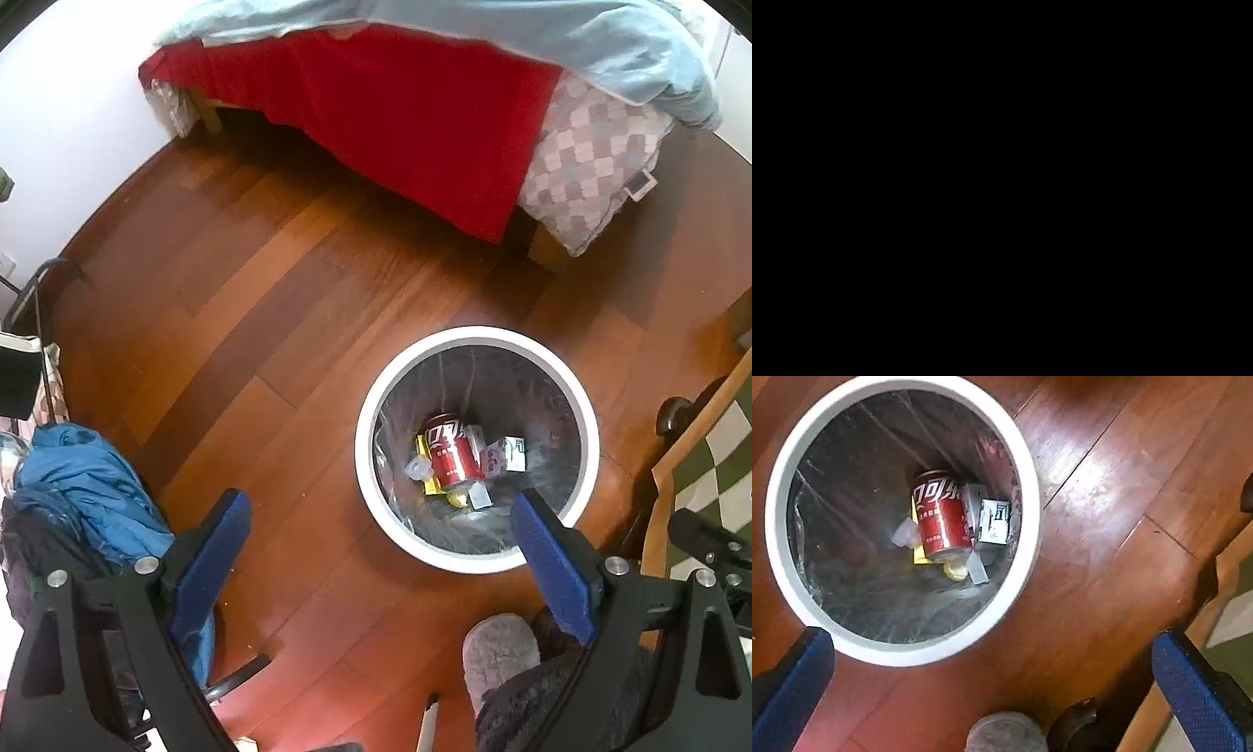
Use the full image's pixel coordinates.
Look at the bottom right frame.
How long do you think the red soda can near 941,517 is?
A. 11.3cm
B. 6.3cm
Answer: A
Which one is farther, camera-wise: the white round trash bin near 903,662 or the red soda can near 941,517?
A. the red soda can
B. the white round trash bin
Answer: A
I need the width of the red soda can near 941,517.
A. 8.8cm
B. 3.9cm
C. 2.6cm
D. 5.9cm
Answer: D
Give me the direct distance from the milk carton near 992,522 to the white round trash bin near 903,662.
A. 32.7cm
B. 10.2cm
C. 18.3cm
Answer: C
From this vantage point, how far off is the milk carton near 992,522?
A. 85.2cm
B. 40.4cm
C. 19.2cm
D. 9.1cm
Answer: B
